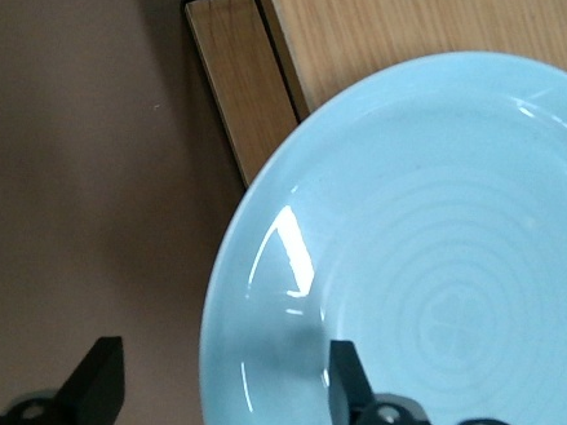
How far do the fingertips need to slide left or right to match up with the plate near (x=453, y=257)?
right: 7.8 centimetres

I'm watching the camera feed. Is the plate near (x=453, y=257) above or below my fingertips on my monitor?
above

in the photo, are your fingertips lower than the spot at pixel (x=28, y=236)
yes

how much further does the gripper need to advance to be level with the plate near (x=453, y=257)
1.5 centimetres

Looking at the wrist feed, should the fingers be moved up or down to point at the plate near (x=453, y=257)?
up

